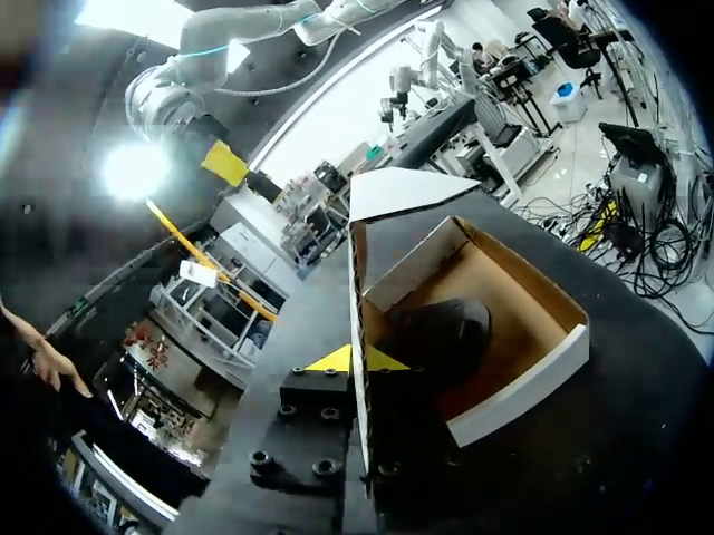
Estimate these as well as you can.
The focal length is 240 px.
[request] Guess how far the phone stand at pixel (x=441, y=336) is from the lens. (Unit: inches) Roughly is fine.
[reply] Depth: 7 in.
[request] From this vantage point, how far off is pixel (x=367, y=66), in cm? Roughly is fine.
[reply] 368 cm or so.
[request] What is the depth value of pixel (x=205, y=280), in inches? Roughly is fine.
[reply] Approximately 40 in.
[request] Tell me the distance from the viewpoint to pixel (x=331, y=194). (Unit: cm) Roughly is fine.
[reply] It's roughly 451 cm from the lens.
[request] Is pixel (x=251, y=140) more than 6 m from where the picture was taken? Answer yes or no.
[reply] no
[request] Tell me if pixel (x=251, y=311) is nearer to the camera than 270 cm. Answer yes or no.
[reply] no
